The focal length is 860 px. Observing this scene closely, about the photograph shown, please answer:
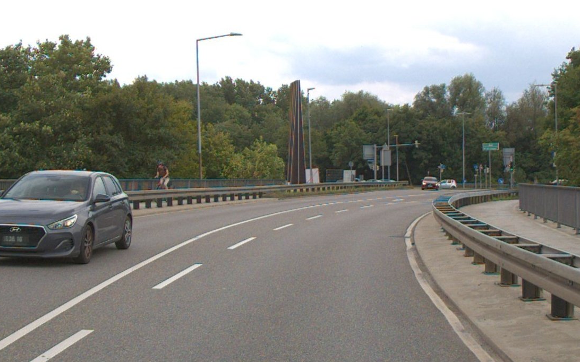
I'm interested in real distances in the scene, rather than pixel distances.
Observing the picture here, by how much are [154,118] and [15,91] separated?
299 inches

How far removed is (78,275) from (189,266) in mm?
1959

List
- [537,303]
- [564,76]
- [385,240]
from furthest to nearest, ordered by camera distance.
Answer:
[564,76] → [385,240] → [537,303]

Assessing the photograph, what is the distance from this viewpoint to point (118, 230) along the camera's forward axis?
51.2ft

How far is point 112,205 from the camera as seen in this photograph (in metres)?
15.3

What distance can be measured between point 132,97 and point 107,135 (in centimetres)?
270

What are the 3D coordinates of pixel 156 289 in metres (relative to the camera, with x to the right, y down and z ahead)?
(-1.70, 1.32, 10.92)

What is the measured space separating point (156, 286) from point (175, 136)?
37.2 meters

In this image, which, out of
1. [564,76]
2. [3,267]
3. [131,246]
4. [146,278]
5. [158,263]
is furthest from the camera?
[564,76]

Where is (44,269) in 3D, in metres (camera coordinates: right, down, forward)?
(-3.61, 1.24, 12.57)

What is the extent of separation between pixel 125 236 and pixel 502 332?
9.94 m

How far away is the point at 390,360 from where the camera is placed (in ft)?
23.9

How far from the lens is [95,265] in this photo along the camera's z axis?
13.4 meters

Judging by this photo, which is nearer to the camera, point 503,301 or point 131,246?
point 503,301

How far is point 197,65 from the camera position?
156ft

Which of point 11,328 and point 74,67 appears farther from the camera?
point 74,67

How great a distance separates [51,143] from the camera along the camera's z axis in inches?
1854

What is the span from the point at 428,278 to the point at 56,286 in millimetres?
5321

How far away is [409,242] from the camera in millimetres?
18781

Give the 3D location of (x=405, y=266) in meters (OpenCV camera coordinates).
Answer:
(1.91, 1.35, 14.24)

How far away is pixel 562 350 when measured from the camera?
7.15 metres

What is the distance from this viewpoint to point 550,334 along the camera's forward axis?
25.6ft
